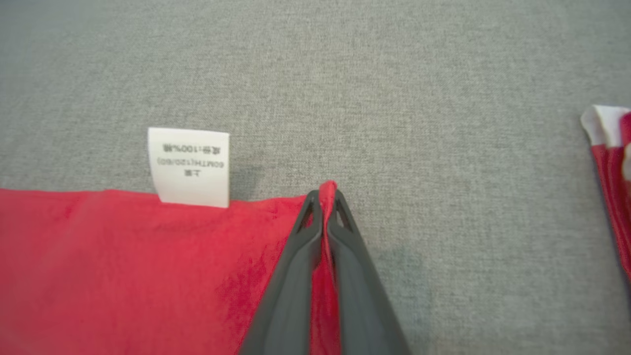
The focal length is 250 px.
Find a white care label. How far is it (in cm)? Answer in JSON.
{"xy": [188, 166], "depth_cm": 8.9}
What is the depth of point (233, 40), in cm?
15.0
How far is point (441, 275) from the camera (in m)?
0.10
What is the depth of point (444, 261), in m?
0.10
